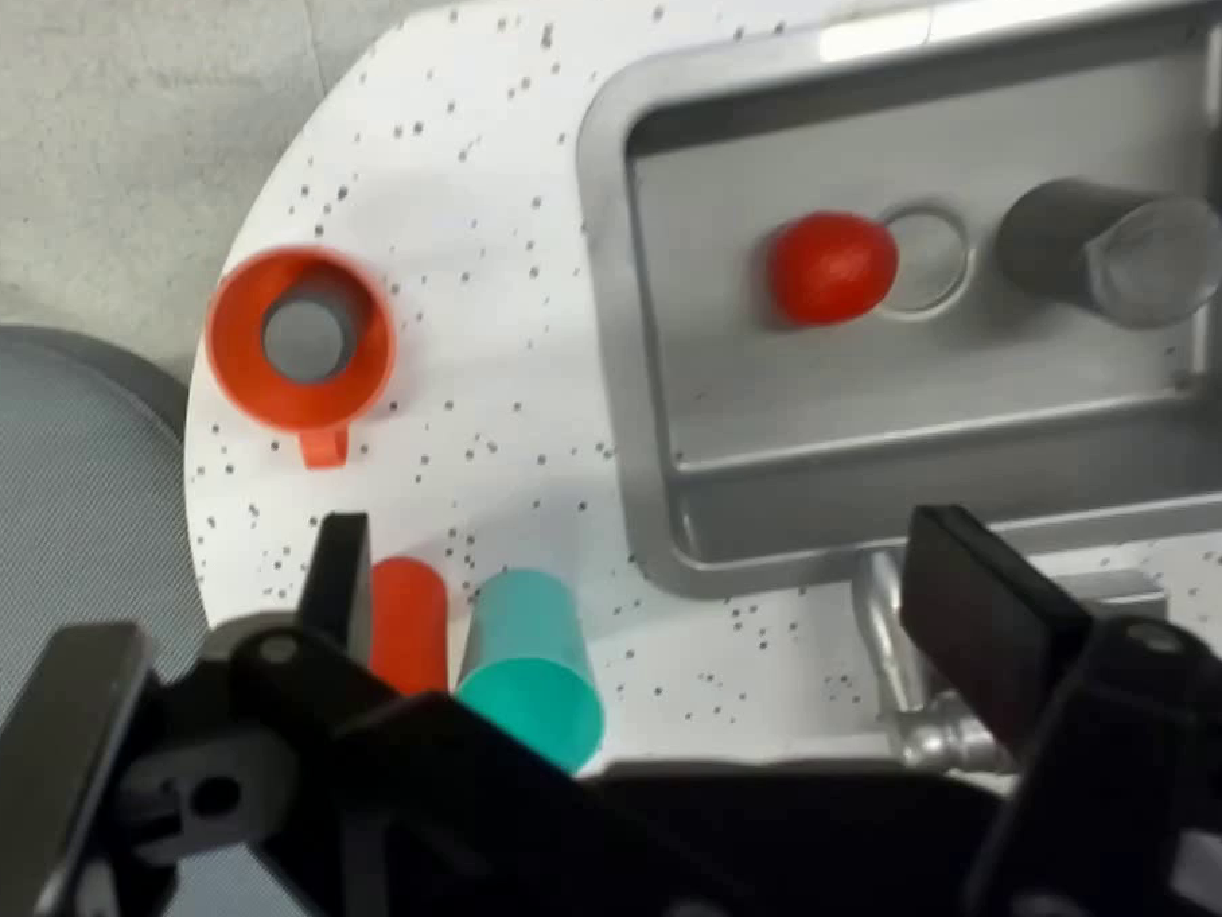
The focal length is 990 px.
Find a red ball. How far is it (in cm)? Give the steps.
Location: (833, 269)
Opposite edges: (766, 269), (898, 269)
Size in the image = 898 - 766 = 132 px
Real size ~ 4.4 cm
Depth = focal length * real size / size in the image = 990 * 4.4 / 132 = 33.0 cm
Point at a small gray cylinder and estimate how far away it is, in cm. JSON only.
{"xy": [307, 338], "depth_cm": 27.8}
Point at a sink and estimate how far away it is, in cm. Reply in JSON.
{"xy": [617, 284], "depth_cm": 31.3}
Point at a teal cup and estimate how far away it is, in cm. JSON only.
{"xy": [530, 626], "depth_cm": 31.1}
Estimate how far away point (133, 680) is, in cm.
10.6
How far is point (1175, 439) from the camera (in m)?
0.353
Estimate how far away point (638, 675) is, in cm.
35.7
